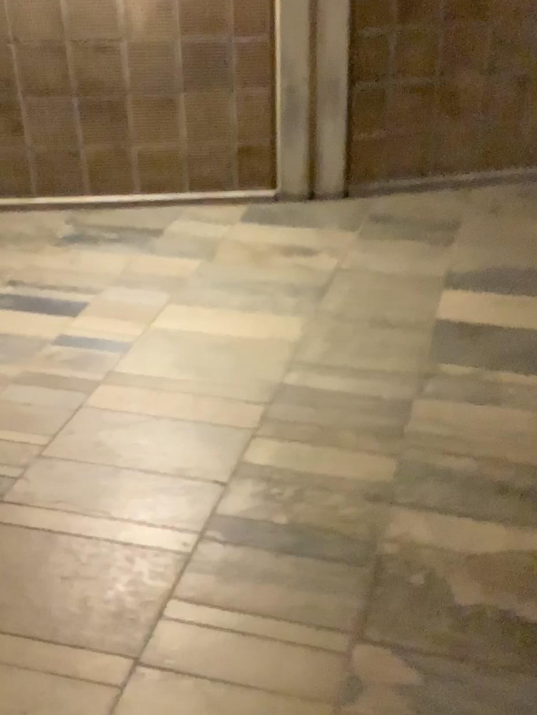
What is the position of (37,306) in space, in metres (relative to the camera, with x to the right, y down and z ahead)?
(-0.93, -0.21, 3.65)

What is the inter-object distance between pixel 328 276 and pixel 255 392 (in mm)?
1003

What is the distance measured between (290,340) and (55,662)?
5.29 ft

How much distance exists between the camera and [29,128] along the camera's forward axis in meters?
4.46

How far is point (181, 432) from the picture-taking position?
284 centimetres

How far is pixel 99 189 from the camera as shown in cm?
463

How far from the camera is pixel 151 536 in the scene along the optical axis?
2411mm

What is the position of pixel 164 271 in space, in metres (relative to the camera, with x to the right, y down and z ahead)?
(-0.45, -0.37, 3.94)

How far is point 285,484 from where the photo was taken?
260cm

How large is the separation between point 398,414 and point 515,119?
2.52 meters

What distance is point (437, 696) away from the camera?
192 cm

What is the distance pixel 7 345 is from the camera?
3365 mm

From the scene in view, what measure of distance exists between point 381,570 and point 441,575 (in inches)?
5.9

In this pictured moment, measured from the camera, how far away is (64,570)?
2299mm

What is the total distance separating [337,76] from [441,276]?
1.25m

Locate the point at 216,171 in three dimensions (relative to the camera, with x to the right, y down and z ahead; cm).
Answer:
(-27, -95, 464)

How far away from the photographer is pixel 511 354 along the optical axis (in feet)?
10.6
